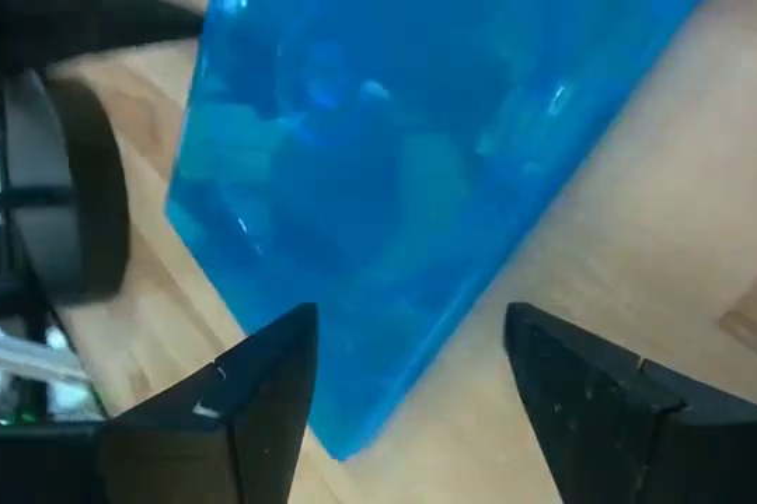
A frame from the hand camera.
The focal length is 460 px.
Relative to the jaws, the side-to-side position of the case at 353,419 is 20 millimetres left.
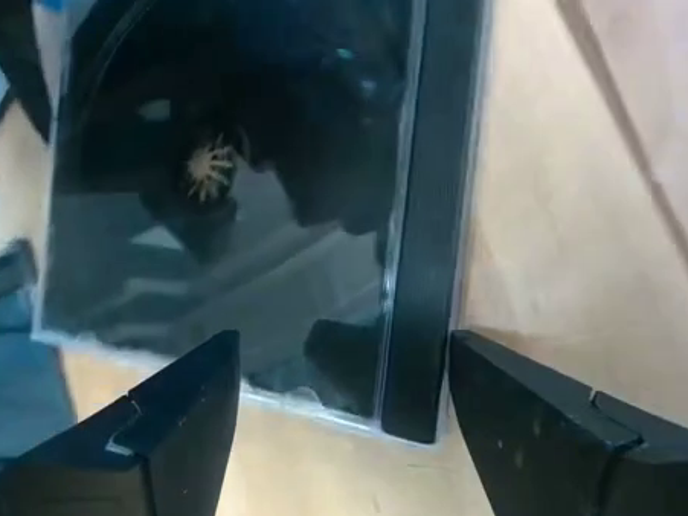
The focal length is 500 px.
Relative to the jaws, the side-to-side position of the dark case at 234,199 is 32 millimetres left.
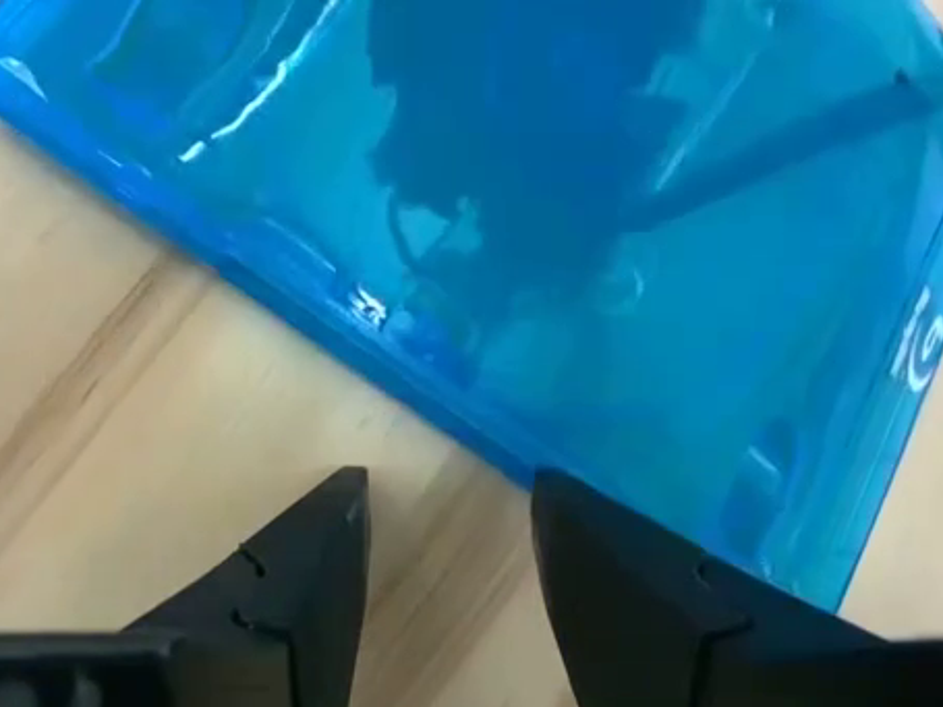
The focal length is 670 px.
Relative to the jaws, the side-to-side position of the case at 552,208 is 19 millimetres right.
